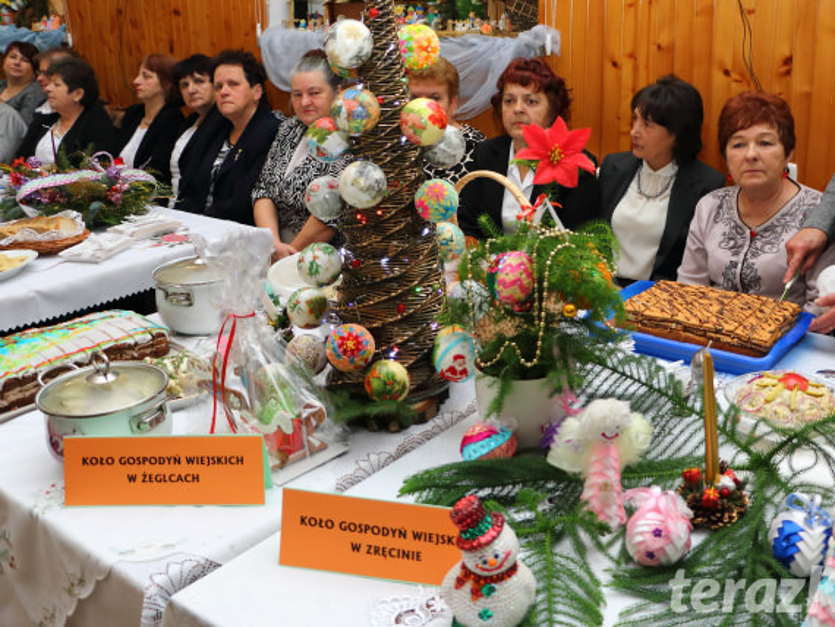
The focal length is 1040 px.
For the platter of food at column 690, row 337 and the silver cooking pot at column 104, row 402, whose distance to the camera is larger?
the platter of food
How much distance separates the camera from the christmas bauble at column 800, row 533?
1.49 metres
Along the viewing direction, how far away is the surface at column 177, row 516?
1.70 metres
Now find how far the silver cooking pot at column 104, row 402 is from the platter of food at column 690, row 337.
1.22 metres
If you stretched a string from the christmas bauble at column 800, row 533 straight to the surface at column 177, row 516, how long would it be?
0.99 metres
